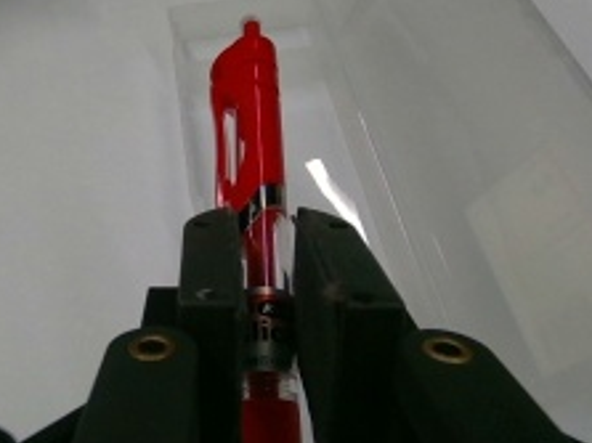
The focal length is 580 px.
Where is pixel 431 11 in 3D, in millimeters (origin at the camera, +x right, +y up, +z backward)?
(50, 79, -224)

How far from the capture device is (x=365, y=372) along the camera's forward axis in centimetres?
7.2

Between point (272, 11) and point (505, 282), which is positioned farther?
point (272, 11)

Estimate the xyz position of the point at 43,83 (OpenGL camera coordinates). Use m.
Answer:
(-0.123, 0.068, -0.266)

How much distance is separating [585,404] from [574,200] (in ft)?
0.25

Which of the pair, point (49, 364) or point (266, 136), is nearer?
point (266, 136)

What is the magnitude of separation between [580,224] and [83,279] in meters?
0.16

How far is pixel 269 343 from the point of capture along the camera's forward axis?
0.09 meters

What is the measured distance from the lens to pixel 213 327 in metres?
0.07

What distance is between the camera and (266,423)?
0.271 feet

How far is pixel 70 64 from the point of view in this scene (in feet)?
0.90

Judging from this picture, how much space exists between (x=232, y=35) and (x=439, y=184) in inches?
5.48

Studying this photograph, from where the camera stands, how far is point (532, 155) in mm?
169

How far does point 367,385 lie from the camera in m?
0.07

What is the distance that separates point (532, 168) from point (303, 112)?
0.385 ft

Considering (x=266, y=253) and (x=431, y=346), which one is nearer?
(x=431, y=346)

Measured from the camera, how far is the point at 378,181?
0.796 feet

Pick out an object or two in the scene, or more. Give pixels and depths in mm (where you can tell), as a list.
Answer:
- red pen (248, 144): 104 mm
- clear plastic case (442, 144)
